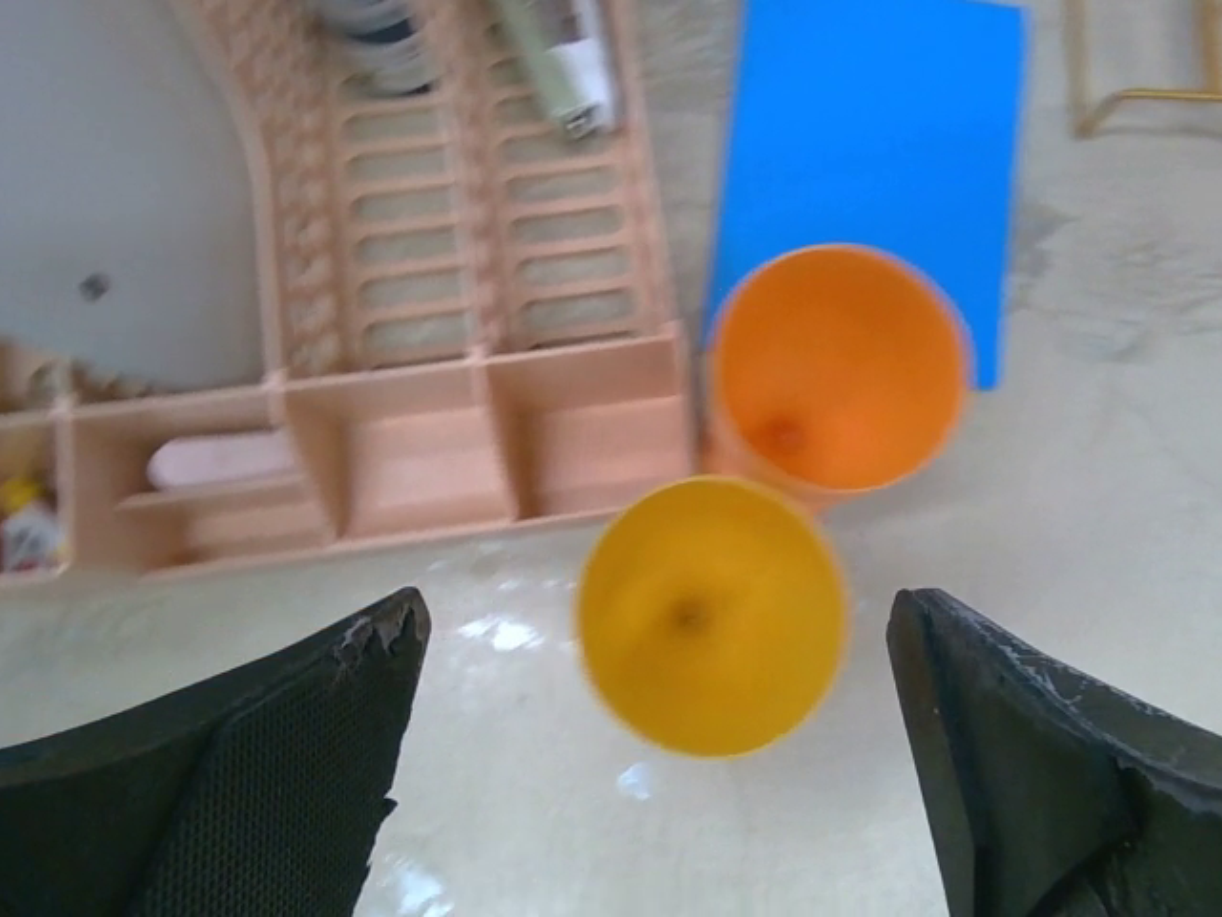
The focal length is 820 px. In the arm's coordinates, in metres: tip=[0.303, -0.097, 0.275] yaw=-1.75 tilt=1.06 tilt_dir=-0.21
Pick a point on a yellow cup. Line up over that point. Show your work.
Yellow cup: at (709, 593)
Going straight down, the gripper lands at: (668, 633)
Gap right in the picture ≈ 0.017 m
Gap up in the picture ≈ 0.017 m
Picture right, in the arm's axes = (cos(yaw), sin(yaw)) = (cos(-1.75), sin(-1.75)) = (-0.178, -0.984)
Picture up, in the arm's axes = (-sin(yaw), cos(yaw)) = (0.984, -0.178)
Move = gap right × picture right + gap up × picture up = 0.017 × (-0.178, -0.984) + 0.017 × (0.984, -0.178) = (0.014, -0.020) m
Goal = tip + move = (0.303, -0.097) + (0.014, -0.020) = (0.317, -0.117) m
Distance to move = √(0.014² + (-0.020)²) = 0.024 m
Lined up before the move (within 0.02 m)? 0.024 ≥ 0.02, so no
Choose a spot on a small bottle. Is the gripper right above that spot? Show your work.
Small bottle: at (400, 77)
Going straight down, the gripper lands at: (668, 633)
Gap right in the picture ≈ -0.148 m
Gap up in the picture ≈ 0.287 m
Picture right, in the arm's axes = (cos(yaw), sin(yaw)) = (cos(-1.75), sin(-1.75)) = (-0.178, -0.984)
Picture up, in the arm's axes = (-sin(yaw), cos(yaw)) = (0.984, -0.178)
Move = gap right × picture right + gap up × picture up = -0.148 × (-0.178, -0.984) + 0.287 × (0.984, -0.178) = (0.309, 0.095) m
Goal = tip + move = (0.303, -0.097) + (0.309, 0.095) = (0.612, -0.002) m
Distance to move = √(0.309² + 0.095²) = 0.323 m
Lined up (within 0.02 m)? 0.323 ≥ 0.02, so no
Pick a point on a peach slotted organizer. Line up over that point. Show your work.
Peach slotted organizer: at (417, 287)
Going straight down, the gripper lands at: (668, 633)
Gap right in the picture ≈ -0.134 m
Gap up in the picture ≈ 0.176 m
Picture right, in the arm's axes = (cos(yaw), sin(yaw)) = (cos(-1.75), sin(-1.75)) = (-0.178, -0.984)
Picture up, in the arm's axes = (-sin(yaw), cos(yaw)) = (0.984, -0.178)
Move = gap right × picture right + gap up × picture up = -0.134 × (-0.178, -0.984) + 0.176 × (0.984, -0.178) = (0.197, 0.101) m
Goal = tip + move = (0.303, -0.097) + (0.197, 0.101) = (0.500, 0.004) m
Distance to move = √(0.197² + 0.101²) = 0.221 m
Lined up before the move (within 0.02 m)? 0.221 ≥ 0.02, so no
